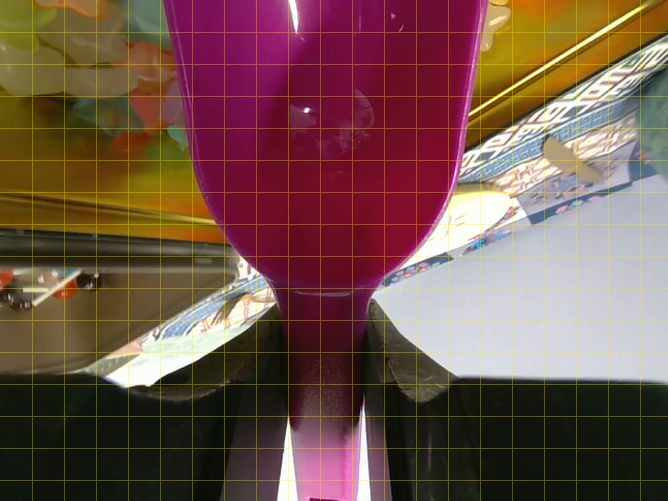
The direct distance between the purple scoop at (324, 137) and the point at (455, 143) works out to 3.0 centimeters.
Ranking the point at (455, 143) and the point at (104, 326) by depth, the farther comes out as the point at (104, 326).
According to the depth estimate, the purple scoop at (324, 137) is 9.3 centimeters from the camera.
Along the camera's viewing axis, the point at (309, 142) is 9.3 centimeters out.
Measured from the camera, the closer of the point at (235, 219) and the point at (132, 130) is the point at (235, 219).
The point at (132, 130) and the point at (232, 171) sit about 7.5 centimeters from each other.
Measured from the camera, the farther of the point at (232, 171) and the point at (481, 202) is the point at (481, 202).
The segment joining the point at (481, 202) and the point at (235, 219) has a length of 32.3 centimeters.
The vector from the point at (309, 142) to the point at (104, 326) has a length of 23.2 centimeters.
